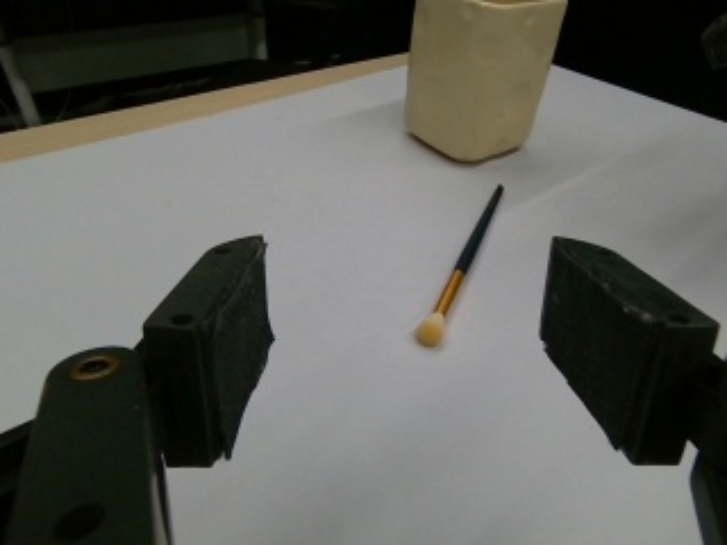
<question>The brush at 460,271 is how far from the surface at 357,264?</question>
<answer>The vector from the surface at 357,264 to the brush at 460,271 has a length of 2.2 inches.</answer>
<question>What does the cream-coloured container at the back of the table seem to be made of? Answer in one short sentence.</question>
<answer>It seems to be made of glazed ceramic.</answer>
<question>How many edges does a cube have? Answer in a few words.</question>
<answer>Twelve edges.</answer>
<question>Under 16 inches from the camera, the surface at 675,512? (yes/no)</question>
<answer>Yes</answer>
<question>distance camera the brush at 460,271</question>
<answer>Measured from the camera, the brush at 460,271 is 10.3 inches away.</answer>
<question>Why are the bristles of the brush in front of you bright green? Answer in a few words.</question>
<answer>They aren't green; they're pale cream.</answer>
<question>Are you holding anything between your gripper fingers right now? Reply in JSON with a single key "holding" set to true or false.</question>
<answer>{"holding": false}</answer>
